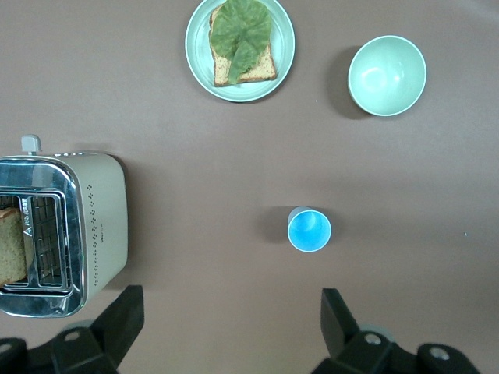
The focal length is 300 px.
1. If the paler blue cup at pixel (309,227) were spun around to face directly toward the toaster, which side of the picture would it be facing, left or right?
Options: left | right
left
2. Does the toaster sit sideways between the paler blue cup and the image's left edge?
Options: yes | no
yes
